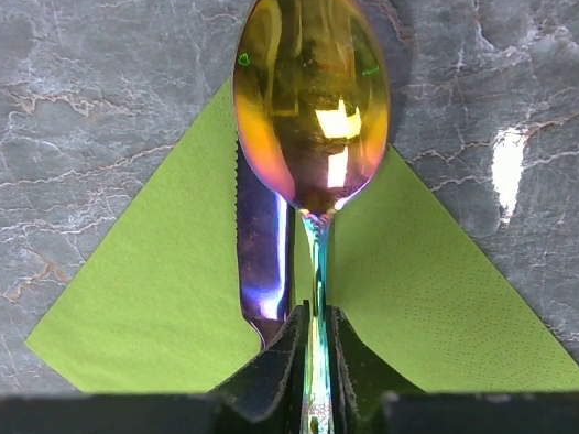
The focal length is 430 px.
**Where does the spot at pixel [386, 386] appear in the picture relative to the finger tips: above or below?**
Below.

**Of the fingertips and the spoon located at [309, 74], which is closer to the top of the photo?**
The spoon located at [309, 74].

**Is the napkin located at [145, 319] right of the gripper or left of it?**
Left.

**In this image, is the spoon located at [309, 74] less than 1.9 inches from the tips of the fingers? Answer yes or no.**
No.

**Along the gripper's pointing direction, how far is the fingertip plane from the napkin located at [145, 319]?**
0.7 inches.

